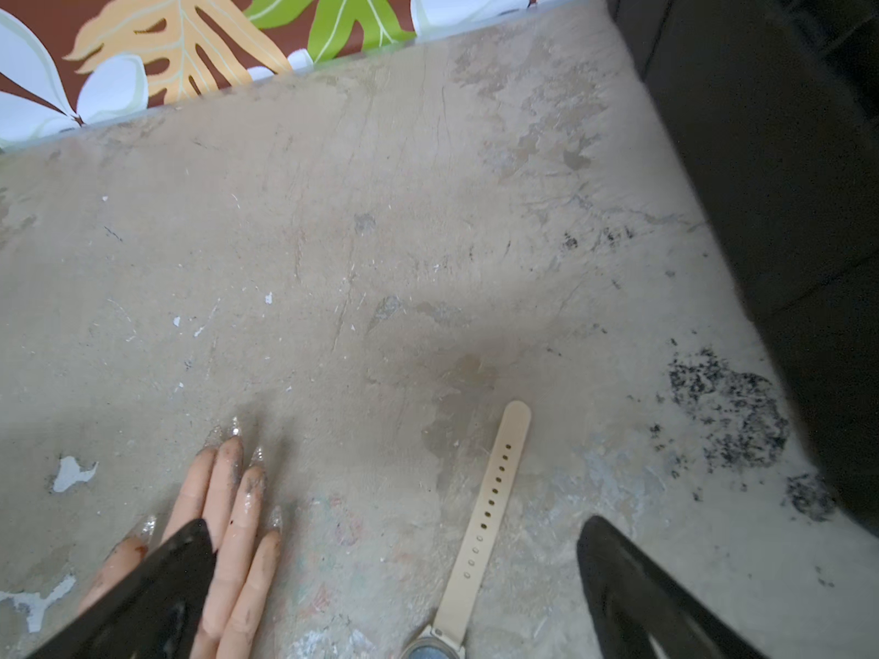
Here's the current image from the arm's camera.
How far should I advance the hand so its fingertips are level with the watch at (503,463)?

0.085 m

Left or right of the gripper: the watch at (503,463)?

right

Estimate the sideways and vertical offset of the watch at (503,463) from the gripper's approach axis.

0.058 m to the right and 0.061 m down

